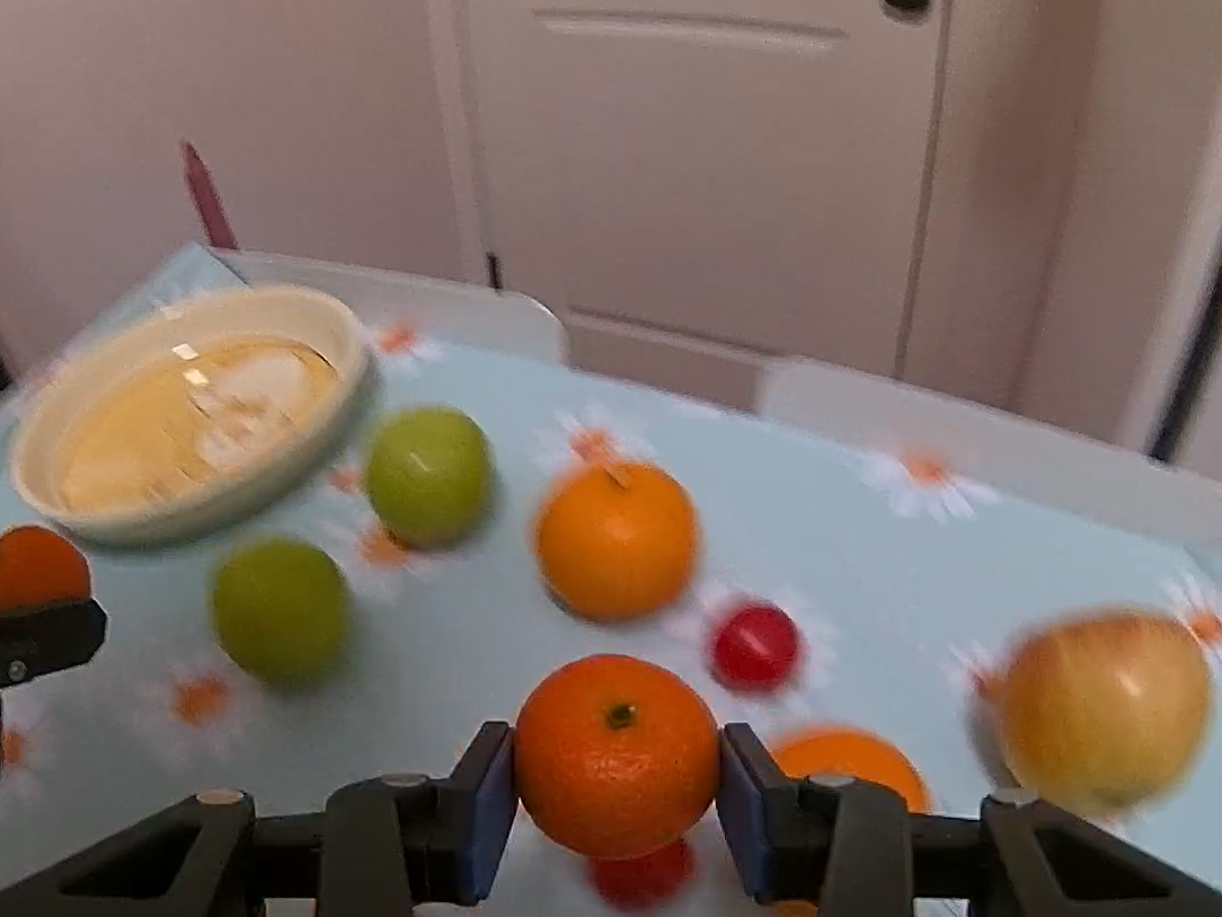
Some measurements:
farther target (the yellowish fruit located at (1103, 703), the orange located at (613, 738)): the yellowish fruit
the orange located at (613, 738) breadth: 32 millimetres
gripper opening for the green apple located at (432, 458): 51 millimetres
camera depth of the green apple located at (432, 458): 315 millimetres
